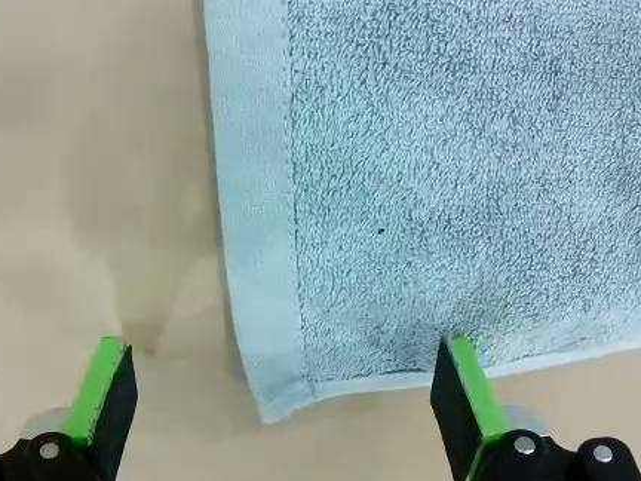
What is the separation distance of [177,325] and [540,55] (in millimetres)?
120

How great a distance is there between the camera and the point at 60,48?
0.109m

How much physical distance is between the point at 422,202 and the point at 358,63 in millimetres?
39

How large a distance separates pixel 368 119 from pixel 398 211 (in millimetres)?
25

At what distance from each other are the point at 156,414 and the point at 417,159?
0.113m

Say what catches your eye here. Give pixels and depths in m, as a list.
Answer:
- towel (487,69): 0.120 m

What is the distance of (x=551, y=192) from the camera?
5.35 inches

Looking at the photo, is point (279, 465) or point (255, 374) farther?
point (279, 465)

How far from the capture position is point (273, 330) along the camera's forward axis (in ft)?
0.488

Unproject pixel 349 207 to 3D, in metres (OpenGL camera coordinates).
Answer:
(0.007, 0.008, -0.133)

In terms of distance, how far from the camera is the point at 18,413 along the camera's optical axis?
16.0 cm

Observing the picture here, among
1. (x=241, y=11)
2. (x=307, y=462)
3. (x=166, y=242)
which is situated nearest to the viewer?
(x=241, y=11)

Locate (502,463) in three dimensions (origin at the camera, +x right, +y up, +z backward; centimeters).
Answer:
(3.4, -4.1, -9.1)

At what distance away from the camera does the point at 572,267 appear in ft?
0.484

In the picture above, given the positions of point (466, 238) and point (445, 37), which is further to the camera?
point (466, 238)

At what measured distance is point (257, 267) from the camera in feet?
0.456

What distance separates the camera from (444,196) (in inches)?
5.28

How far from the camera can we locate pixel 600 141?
130 millimetres
